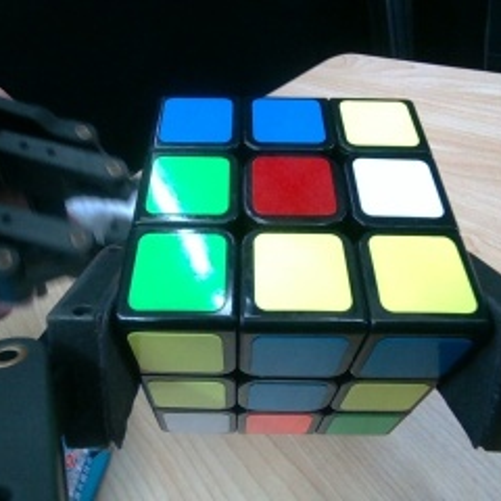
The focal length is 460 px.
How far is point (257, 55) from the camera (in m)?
0.917
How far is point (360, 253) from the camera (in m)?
0.067
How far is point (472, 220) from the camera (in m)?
0.276
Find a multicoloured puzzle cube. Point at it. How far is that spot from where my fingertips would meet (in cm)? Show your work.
Where the fingertips would meet: at (271, 276), depth ≈ 11.2 cm
Multicoloured puzzle cube: at (301, 312), depth ≈ 6.1 cm
Ahead = object depth − fingertip depth = 6.1 − 11.2 = -5.1 cm
Right of the fingertips ≈ 0.0 cm
Down from the fingertips ≈ 0.2 cm
Straight-line distance = √(ahead² + right² + down²) = √((-5.1)² + 0.0² + 0.2²) = 5.1 cm
